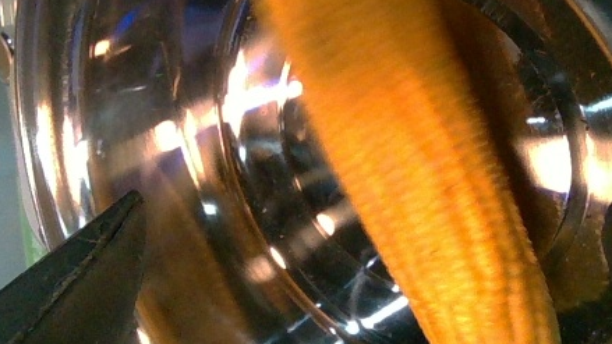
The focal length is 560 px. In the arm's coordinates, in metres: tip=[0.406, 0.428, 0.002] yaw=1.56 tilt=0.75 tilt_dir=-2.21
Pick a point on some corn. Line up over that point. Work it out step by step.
Corn: at (413, 169)
Spot straight below the gripper: (536, 136)
Offset right in the image: about -0.020 m
Offset up in the image: about -0.005 m
Image right, in the arm's axes = (cos(yaw), sin(yaw)) = (cos(1.56), sin(1.56)) = (0.011, 1.000)
Image up, in the arm's axes = (-sin(yaw), cos(yaw)) = (-1.000, 0.011)
Move = offset right * image right + offset up * image up = -0.020 * (0.011, 1.000) + (-0.005) * (-1.000, 0.011) = (0.005, -0.020) m
New position = tip + move = (0.406, 0.428) + (0.005, -0.020) = (0.411, 0.408) m
Length of the move = sqrt(0.005^2 + (-0.020)^2) = 0.021 m
Lined up before moving (within 0.02 m)? 0.021 >= 0.02, so no
